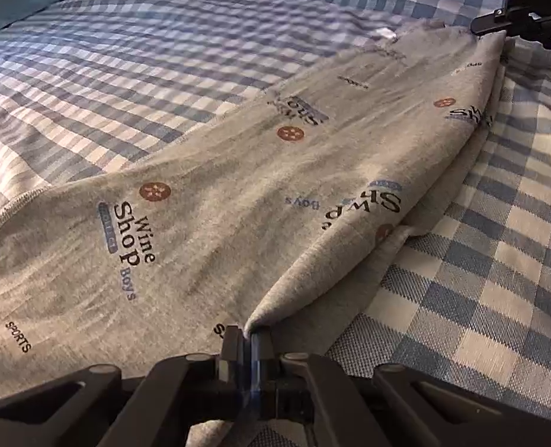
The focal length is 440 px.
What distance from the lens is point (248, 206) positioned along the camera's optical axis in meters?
0.23

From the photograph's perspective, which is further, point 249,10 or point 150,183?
point 249,10

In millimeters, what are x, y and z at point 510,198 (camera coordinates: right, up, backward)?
(136, 15, -228)

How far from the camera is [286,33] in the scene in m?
0.45

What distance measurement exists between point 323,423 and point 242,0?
0.61 meters

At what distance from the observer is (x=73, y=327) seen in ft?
0.58

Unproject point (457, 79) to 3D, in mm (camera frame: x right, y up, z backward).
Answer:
(144, 113, -312)

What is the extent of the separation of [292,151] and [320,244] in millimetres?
94

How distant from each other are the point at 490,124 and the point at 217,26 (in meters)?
0.35

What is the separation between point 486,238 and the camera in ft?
0.69

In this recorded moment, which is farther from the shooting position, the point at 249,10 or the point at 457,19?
the point at 249,10

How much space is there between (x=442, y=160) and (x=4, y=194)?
0.29 m

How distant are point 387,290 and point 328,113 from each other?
151 mm

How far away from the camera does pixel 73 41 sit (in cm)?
54.1

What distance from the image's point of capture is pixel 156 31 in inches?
20.02

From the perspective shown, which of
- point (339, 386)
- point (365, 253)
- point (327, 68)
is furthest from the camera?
point (327, 68)

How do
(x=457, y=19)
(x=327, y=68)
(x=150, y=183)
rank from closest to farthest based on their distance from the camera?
(x=150, y=183) < (x=327, y=68) < (x=457, y=19)

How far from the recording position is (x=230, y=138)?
0.28m

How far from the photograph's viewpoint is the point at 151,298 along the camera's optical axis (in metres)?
0.19

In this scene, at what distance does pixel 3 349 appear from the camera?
0.528 feet

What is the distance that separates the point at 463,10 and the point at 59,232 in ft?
1.61

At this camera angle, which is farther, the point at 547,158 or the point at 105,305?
the point at 547,158

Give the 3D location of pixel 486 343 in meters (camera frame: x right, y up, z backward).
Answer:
(0.091, -0.050, -0.167)
